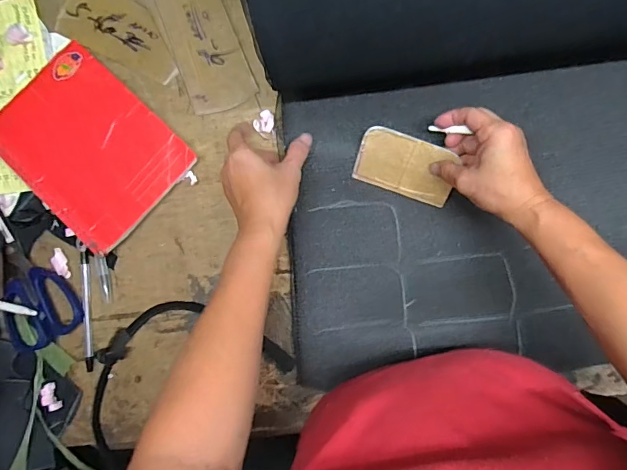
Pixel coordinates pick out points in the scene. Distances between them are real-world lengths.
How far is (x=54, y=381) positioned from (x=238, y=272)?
0.286 metres

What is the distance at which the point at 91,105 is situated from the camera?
0.472 metres

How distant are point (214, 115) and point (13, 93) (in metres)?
0.228

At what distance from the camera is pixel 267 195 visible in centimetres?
38.1

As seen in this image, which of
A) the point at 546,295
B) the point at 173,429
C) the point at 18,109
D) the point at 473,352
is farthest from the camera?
the point at 18,109

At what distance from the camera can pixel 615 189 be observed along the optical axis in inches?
17.56

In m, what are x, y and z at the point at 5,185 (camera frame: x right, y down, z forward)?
(-0.340, -0.055, 0.489)

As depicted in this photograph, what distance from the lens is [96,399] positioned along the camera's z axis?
47.7 centimetres

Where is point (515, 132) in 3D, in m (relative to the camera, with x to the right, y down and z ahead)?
(0.173, -0.088, 0.370)

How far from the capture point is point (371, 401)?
0.328 meters

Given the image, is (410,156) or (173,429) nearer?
(173,429)

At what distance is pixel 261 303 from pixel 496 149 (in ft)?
0.770

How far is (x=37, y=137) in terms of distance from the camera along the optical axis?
0.470 meters

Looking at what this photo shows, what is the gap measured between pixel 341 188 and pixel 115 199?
0.786 feet

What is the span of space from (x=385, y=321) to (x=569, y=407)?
0.191 m

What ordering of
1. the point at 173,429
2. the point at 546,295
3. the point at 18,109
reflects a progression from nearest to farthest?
the point at 173,429, the point at 546,295, the point at 18,109

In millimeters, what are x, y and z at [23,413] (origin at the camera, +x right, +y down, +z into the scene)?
(-310, 191, 473)

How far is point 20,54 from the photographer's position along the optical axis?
19.31 inches

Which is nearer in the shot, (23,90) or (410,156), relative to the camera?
(410,156)

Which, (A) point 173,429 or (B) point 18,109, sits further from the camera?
(B) point 18,109

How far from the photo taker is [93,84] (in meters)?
0.474

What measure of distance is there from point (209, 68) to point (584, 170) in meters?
0.414

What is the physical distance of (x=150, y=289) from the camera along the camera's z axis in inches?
18.93
